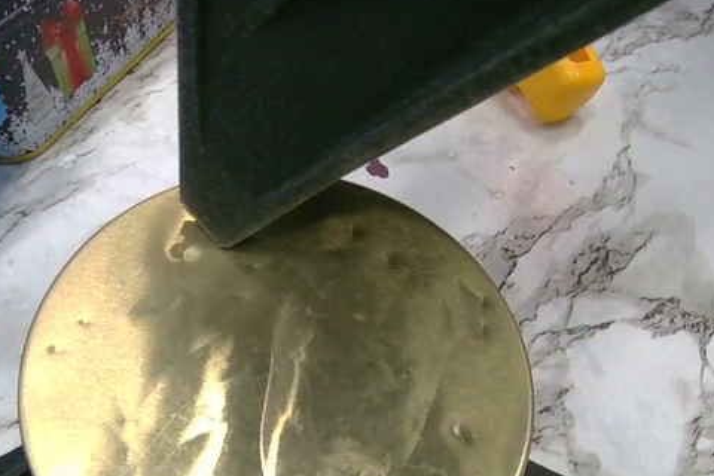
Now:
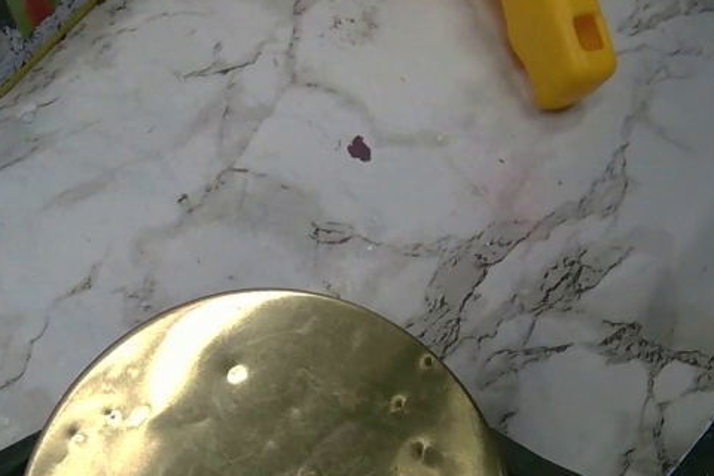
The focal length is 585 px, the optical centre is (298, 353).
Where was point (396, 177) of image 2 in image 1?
[415, 189]
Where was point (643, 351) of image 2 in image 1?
[688, 323]
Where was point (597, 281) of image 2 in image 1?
[626, 263]
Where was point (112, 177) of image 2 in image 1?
hidden
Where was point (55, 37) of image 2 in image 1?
[92, 101]
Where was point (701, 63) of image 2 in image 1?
[681, 77]
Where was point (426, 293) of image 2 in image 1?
hidden
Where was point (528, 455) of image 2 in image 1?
on the gripper
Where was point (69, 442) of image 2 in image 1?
moved
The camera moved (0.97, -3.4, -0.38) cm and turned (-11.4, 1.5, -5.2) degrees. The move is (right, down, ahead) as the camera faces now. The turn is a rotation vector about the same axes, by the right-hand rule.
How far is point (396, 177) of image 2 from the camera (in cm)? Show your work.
In image 1: (415, 189)
Lens distortion: small
Without the rotation = (415, 189) rotated by (11.4, -1.5, 5.2) degrees = (429, 68)
Shift in y = 68 - 177 = -109 px
Pixels from centre = 68 - 353 = -285 px
Depth = (focal length * move down - pixels from centre * move ahead) / shift = (585 * (-3.4) - (-285) * (-0.38)) / (-109) = (-1989 - 108.3) / (-109) = -2097.3 / (-109) = 19.2 cm
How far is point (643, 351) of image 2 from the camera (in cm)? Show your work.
In image 1: (688, 323)
Lens distortion: small
Without the rotation = (688, 323) rotated by (11.4, -1.5, 5.2) degrees = (682, 241)
Shift in y = 241 - 351 = -110 px
Pixels from centre = 241 - 353 = -112 px
Depth = (focal length * move down - pixels from centre * move ahead) / shift = (585 * (-3.4) - (-112) * (-0.38)) / (-110) = (-1989 - 42.56) / (-110) = -2031.56 / (-110) = 18.5 cm
